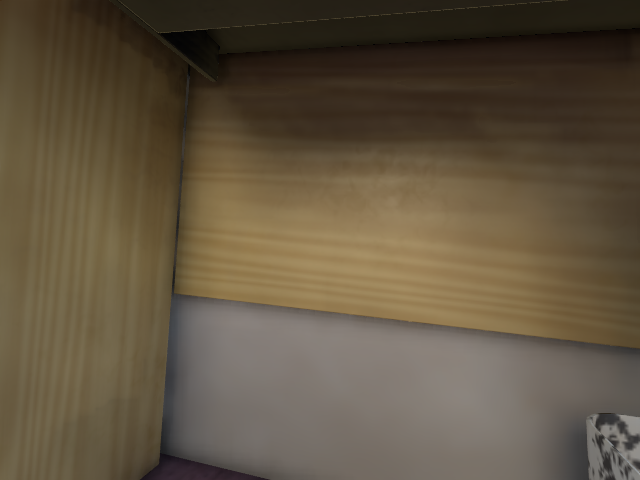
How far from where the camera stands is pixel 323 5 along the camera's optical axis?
410 mm

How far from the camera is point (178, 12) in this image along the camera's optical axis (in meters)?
0.443

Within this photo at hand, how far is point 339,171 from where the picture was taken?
2.021 ft

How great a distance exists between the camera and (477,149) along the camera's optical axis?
1.851ft

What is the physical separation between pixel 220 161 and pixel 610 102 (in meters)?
0.584

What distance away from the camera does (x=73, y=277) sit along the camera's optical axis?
48.8 cm

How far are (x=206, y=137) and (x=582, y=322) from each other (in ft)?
2.112

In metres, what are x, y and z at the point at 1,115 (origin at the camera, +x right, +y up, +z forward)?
(-0.323, 0.126, 0.393)

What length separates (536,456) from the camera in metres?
0.559

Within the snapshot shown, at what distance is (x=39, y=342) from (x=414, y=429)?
1.727ft

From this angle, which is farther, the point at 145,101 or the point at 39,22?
the point at 145,101

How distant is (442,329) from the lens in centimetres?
59.6

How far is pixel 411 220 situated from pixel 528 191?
0.165m

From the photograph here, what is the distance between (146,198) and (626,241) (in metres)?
0.686

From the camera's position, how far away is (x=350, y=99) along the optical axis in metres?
0.614

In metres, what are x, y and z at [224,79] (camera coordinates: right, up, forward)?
(-0.165, 0.278, 0.672)

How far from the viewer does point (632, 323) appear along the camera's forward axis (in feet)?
1.675

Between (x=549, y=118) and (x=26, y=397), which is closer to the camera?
(x=26, y=397)

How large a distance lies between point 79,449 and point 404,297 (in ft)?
1.611

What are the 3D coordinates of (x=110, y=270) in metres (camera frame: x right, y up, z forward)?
(-0.294, -0.043, 0.545)

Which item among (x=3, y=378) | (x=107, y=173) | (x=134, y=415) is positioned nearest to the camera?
(x=3, y=378)

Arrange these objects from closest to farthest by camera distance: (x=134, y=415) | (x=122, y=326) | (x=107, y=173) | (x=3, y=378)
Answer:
(x=3, y=378) → (x=107, y=173) → (x=122, y=326) → (x=134, y=415)

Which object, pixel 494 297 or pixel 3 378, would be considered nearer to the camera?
pixel 3 378
